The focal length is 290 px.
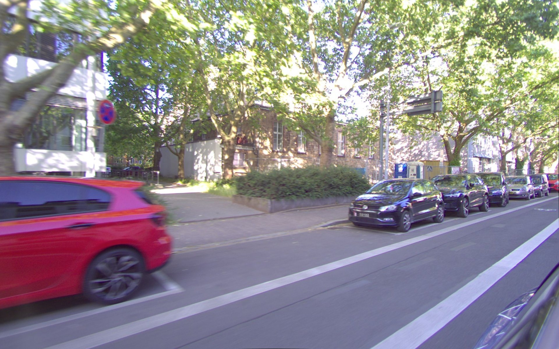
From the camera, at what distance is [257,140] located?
94.2ft

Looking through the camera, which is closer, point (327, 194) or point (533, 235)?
point (533, 235)

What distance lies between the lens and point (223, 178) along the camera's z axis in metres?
20.1

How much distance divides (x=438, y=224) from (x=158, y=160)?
3034cm

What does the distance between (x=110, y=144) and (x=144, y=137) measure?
5.14 metres

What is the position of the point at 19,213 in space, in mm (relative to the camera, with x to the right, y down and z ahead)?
(-2660, 419, 2996)

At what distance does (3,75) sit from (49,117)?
41.0 feet

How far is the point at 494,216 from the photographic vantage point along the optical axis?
34.5ft

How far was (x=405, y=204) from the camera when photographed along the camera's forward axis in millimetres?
7813

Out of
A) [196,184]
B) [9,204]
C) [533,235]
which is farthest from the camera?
[196,184]

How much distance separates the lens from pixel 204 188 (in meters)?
16.8

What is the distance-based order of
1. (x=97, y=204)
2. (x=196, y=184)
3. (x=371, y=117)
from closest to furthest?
1. (x=97, y=204)
2. (x=196, y=184)
3. (x=371, y=117)

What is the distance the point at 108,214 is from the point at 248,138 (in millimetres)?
26021

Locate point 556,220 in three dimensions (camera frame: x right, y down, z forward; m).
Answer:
(9.07, 1.55, 9.34)

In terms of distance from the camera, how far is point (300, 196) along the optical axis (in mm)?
10998

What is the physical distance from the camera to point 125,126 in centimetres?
3547

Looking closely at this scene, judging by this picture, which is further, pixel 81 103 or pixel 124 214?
pixel 81 103

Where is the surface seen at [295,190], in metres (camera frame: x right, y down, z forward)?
(0.73, 0.69, 10.90)

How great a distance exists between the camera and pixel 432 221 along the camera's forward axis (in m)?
9.58

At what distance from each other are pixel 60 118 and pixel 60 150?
1884 millimetres

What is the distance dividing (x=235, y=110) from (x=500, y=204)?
1719 centimetres

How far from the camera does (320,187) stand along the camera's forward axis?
11.7m
